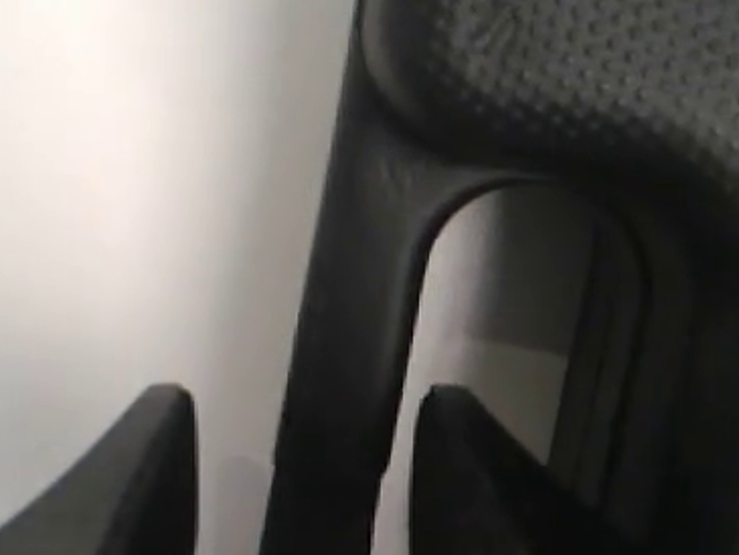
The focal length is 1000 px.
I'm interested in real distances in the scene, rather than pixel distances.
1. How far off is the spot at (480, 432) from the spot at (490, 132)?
~3.1 cm.
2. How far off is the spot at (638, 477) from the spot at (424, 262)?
~3.2 cm.
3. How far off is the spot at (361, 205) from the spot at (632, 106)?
~3.0 cm.
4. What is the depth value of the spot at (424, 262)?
~11.1 cm.
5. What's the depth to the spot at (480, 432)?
~10.4 cm.
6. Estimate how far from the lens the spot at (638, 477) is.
~11.1 cm.
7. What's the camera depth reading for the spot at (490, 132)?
~9.5 cm.
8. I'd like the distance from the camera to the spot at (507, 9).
~9.1 cm.
